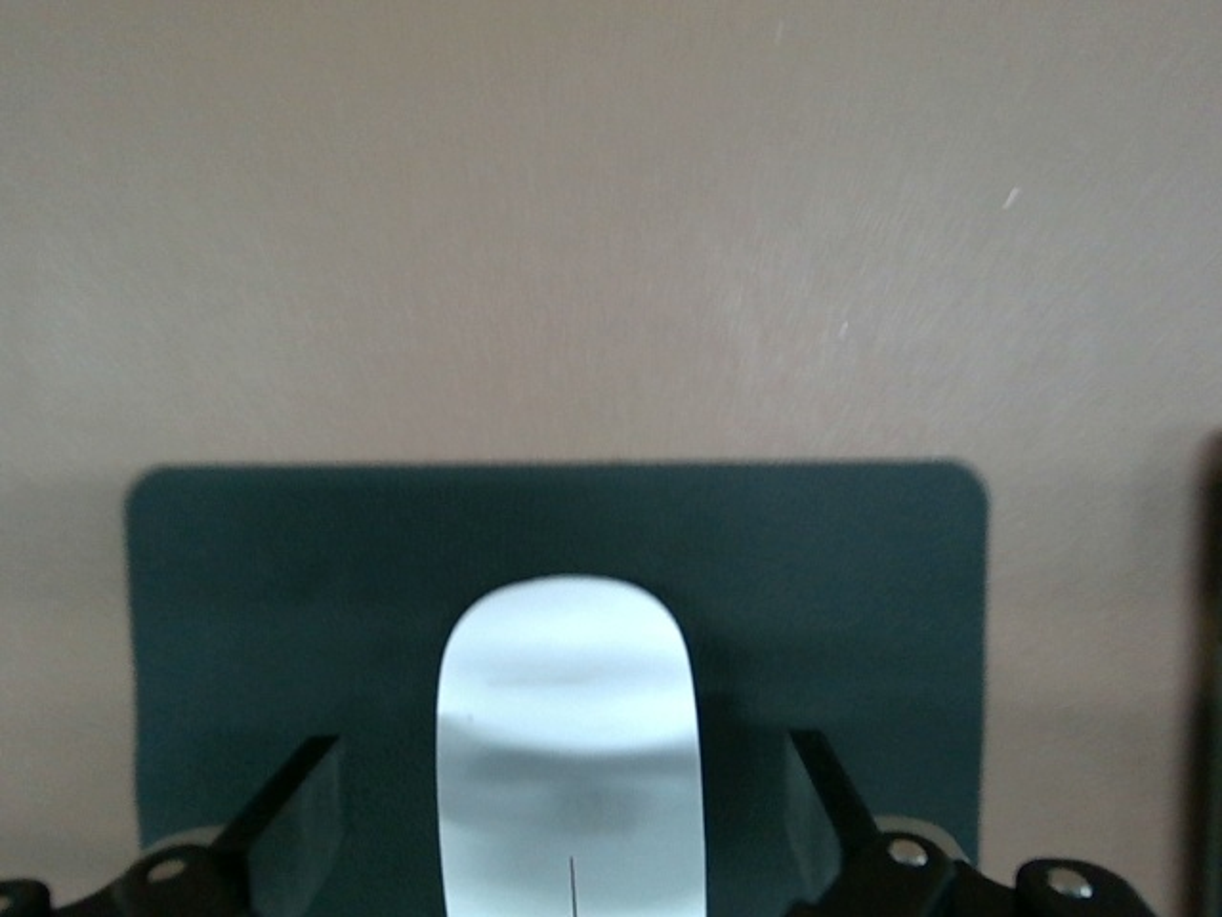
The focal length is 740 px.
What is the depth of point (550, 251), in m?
0.171
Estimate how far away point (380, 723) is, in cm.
17.9
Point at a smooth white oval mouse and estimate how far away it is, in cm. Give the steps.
Location: (568, 746)
Endpoints: (436, 746), (699, 746)
Span in the image = 699 - 436 = 263 px
Physical span ~ 5.9 cm
Depth = focal length * physical span / span in the image = 740 * 5.9 / 263 = 16.6 cm
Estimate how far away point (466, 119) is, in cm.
16.9
